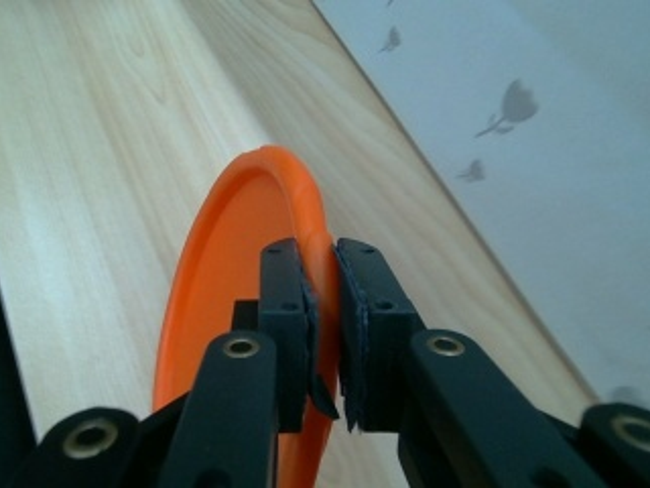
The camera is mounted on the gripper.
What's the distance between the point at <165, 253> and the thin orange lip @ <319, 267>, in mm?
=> about 163 mm
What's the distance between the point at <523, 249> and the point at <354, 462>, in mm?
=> about 133 mm
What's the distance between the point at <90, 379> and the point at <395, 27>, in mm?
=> about 253 mm
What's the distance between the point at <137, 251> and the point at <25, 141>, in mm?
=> about 112 mm
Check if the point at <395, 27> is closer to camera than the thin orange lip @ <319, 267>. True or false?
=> false
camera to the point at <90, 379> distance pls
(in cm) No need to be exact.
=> about 21 cm
